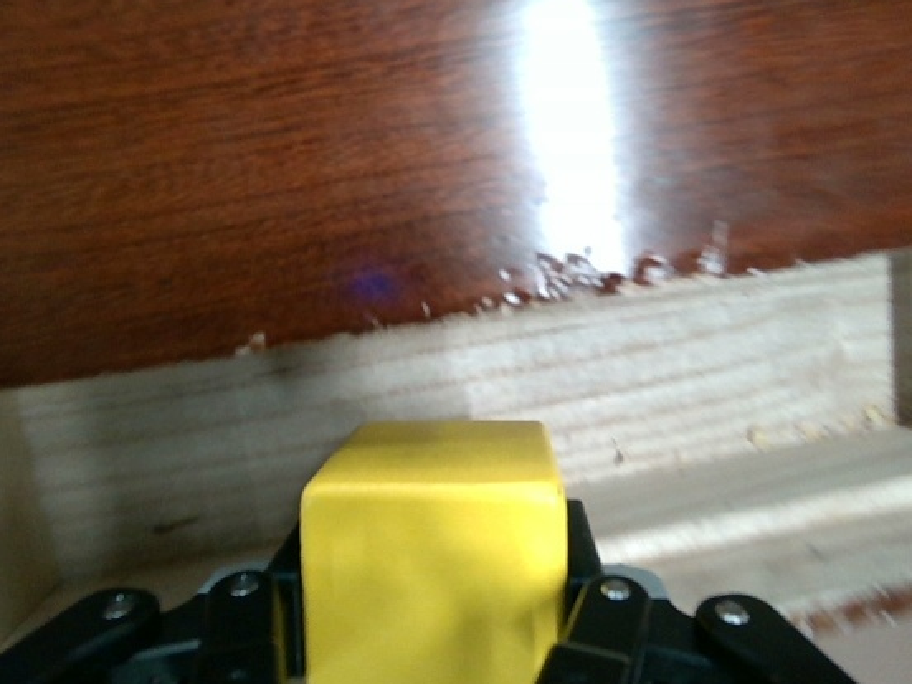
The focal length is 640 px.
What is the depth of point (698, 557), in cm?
18.0
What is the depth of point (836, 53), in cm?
12.5
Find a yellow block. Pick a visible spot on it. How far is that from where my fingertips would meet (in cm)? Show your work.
Where the fingertips would meet: at (451, 534), depth ~ 16.4 cm
Yellow block: at (435, 521), depth ~ 12.1 cm
Forward = object depth - fingertip depth = 12.1 - 16.4 = -4.3 cm
Right of the fingertips ~ 0.0 cm
Down from the fingertips ~ -1.8 cm
Straight-line distance = sqrt(forward**2 + right**2 + down**2) = sqrt((-4.3)**2 + 0.0**2 + (-1.8)**2) = 4.7 cm
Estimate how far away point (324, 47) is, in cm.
11.2
